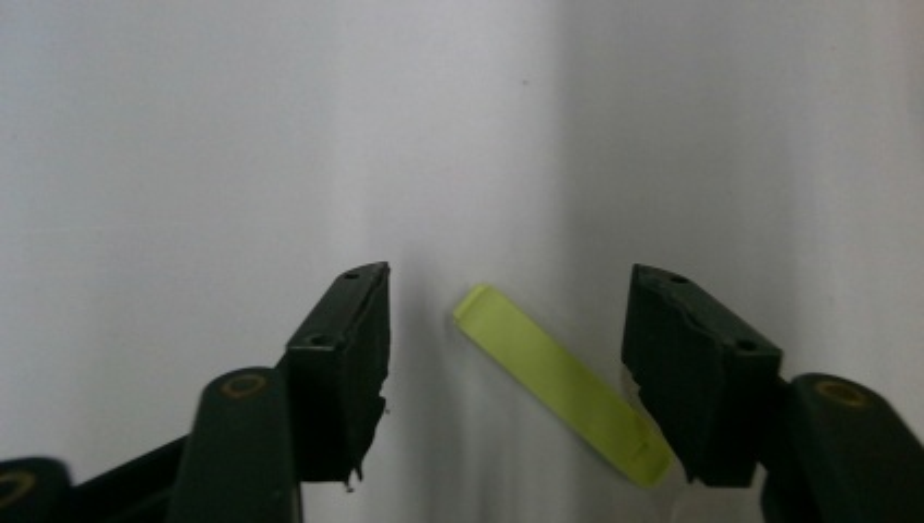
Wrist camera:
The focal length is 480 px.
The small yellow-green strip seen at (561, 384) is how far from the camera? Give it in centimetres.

11.5 centimetres

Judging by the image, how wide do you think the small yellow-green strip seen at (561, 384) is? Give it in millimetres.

14 millimetres

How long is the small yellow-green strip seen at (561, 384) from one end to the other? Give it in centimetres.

6.7 centimetres

